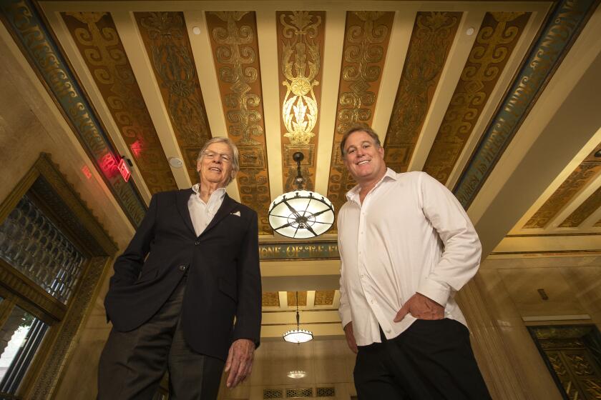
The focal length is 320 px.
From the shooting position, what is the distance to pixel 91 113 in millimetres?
3330

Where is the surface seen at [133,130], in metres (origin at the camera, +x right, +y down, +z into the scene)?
(-1.92, -0.80, 3.62)

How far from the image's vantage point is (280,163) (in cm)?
426

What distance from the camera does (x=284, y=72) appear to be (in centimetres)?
321

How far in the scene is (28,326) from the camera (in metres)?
2.77

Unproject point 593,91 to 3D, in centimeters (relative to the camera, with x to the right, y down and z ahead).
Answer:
(254, -94, 273)

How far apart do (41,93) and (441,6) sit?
11.7ft

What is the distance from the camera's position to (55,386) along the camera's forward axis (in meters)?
2.81

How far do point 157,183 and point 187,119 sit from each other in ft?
4.19

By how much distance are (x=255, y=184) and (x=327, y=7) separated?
2.52 metres

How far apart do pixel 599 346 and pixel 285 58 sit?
6601mm

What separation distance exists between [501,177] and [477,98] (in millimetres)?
1028

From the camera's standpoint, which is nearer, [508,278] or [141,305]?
[141,305]

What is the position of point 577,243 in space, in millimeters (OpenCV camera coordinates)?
(5276, 826, 6020)

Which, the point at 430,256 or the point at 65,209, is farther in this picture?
the point at 65,209

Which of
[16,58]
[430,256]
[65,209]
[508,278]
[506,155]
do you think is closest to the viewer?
[430,256]

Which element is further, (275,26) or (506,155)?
(506,155)

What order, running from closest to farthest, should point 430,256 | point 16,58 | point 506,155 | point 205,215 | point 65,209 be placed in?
point 430,256 → point 205,215 → point 16,58 → point 65,209 → point 506,155

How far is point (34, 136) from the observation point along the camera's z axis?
2.63m

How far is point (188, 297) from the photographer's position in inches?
46.0

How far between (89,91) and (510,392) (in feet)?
21.8

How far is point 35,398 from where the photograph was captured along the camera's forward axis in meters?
2.70

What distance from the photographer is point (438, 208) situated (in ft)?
4.28
